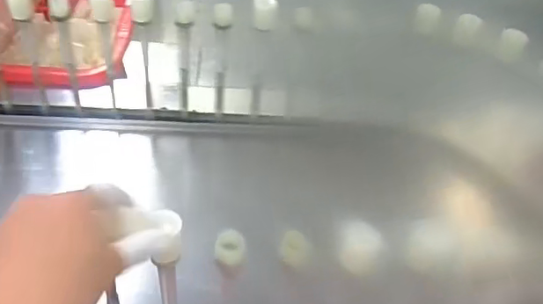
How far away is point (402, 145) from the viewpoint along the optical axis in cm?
76.0

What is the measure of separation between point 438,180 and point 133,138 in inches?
17.47

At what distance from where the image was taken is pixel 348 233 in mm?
839

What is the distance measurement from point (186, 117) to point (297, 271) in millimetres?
301

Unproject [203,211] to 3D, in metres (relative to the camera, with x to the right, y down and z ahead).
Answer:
(-0.107, 0.094, 0.870)

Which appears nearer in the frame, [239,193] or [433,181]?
[433,181]

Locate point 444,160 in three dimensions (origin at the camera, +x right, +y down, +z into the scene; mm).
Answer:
(227, 11, 738)

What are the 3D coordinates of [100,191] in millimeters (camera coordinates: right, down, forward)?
(-102, 24, 325)

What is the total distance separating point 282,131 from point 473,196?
0.891 feet

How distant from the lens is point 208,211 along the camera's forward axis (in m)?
0.870

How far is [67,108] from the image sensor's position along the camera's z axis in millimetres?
763

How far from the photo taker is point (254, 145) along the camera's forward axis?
2.748 ft

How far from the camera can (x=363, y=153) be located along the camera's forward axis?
2.593 ft

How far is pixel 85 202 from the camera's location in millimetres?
313

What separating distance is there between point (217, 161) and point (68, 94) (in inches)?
9.53

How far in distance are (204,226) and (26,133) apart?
0.303 m

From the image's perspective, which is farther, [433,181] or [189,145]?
[189,145]

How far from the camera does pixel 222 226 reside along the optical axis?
0.874 metres

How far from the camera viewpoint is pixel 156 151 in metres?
0.835

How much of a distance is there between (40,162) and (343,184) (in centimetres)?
43.3
